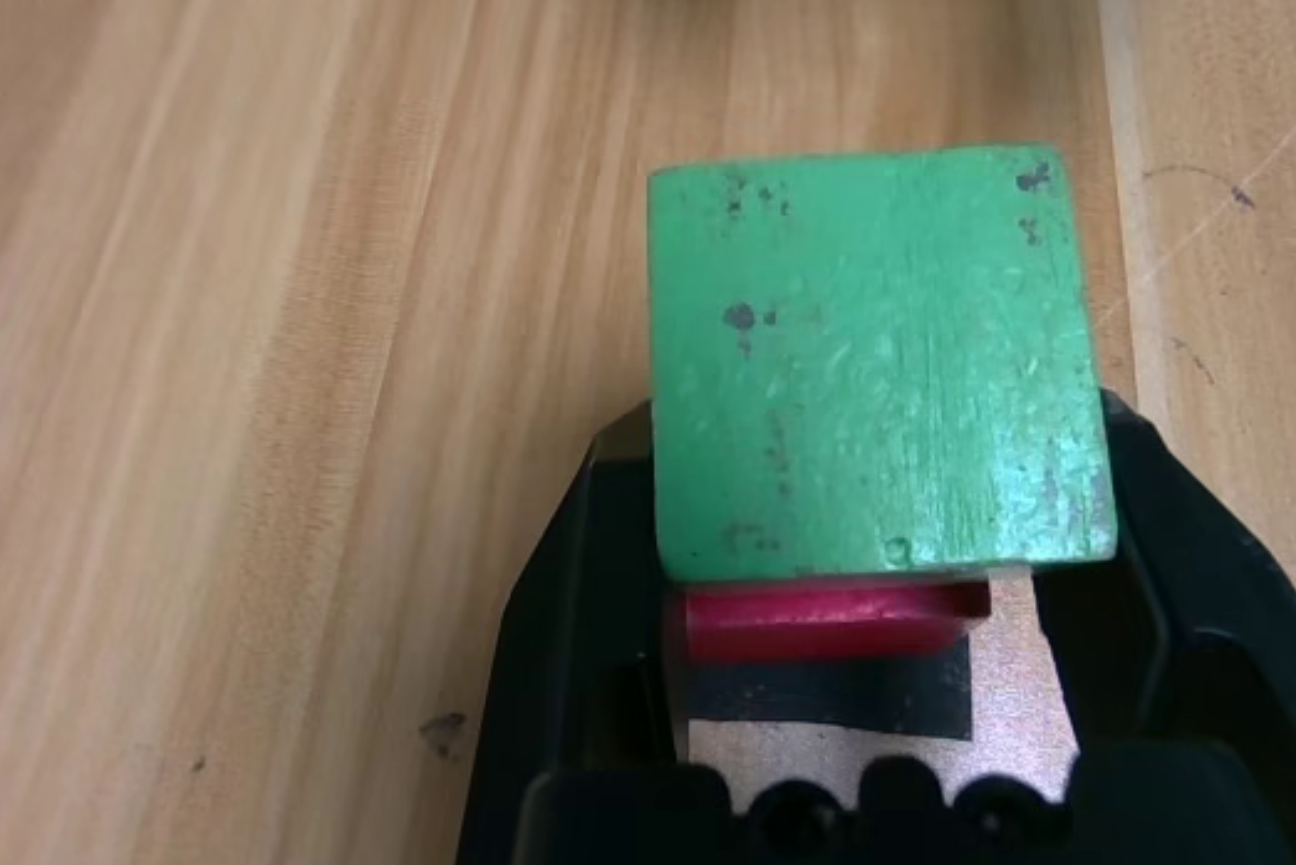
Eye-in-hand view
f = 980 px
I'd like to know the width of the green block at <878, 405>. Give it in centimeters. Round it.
4 centimeters
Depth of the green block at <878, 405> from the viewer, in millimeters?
86 millimeters
